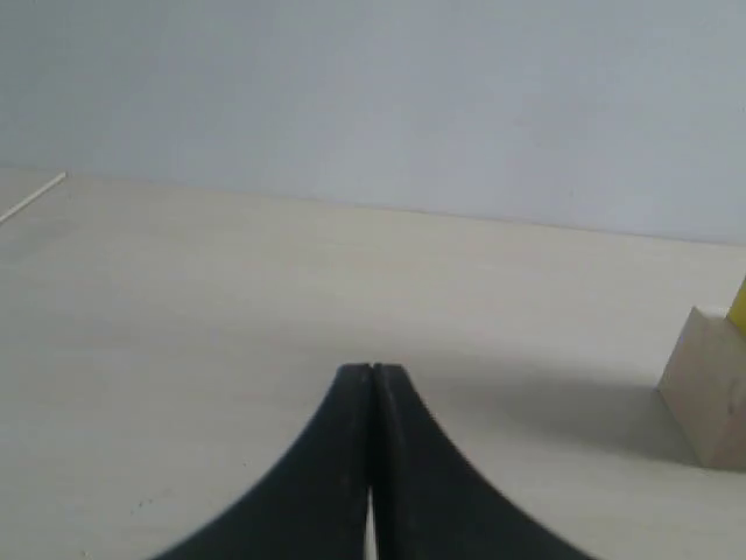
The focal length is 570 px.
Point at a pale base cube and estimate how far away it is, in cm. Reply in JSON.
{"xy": [710, 390], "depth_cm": 37.5}
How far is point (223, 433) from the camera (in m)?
0.357
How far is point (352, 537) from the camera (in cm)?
6.3
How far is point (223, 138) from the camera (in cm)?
66.0
